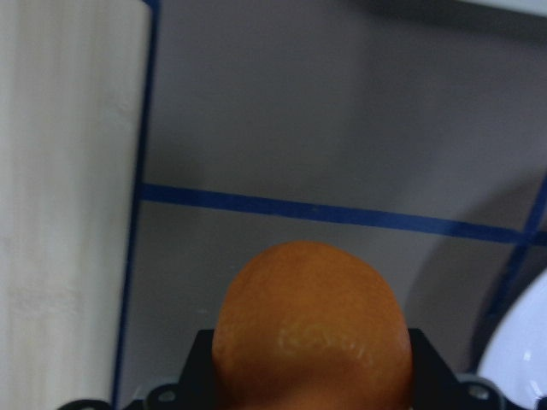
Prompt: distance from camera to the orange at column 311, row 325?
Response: 0.13 m

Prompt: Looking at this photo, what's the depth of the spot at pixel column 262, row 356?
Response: 0.12 m

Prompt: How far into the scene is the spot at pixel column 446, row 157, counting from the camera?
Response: 0.22 m

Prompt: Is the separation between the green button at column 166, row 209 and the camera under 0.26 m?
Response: No green button in this image

